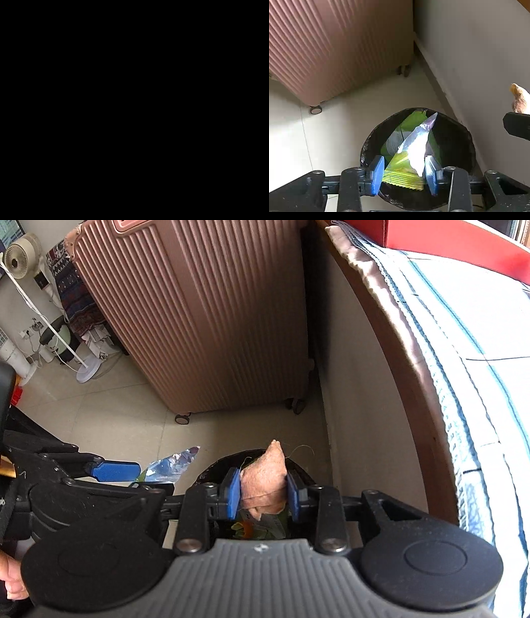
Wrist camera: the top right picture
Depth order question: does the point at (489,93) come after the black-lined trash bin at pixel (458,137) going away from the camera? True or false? False.
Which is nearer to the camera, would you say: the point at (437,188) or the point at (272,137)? The point at (437,188).
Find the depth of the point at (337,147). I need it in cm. 72.2 cm.
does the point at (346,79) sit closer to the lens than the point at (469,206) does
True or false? False.
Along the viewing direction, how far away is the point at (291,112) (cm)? 79.6 cm.
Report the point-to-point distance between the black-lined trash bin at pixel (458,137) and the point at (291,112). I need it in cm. 74.4 cm.
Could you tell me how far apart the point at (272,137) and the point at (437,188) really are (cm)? 92.2 cm.
